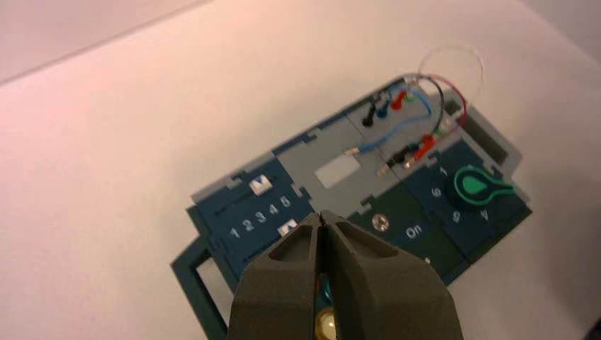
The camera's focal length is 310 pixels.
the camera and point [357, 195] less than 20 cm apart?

no

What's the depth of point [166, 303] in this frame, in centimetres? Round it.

35

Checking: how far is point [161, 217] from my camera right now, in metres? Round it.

0.39

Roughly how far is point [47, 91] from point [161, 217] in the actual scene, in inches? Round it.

11

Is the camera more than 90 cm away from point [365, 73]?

no

